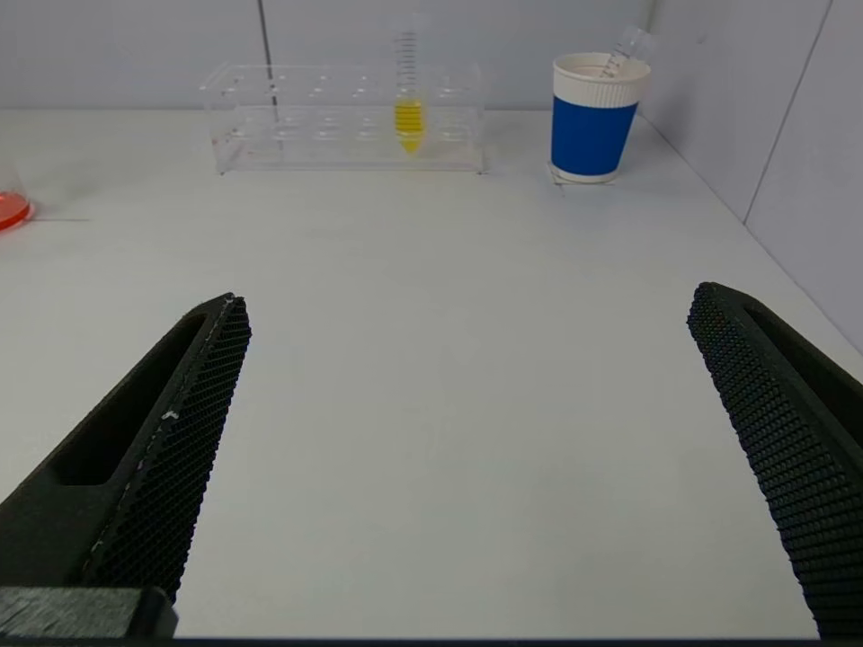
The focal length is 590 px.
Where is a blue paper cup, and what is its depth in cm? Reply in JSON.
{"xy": [593, 104], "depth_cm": 45.7}
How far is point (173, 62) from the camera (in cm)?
62.7
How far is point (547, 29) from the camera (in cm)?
61.2
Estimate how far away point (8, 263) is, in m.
0.398
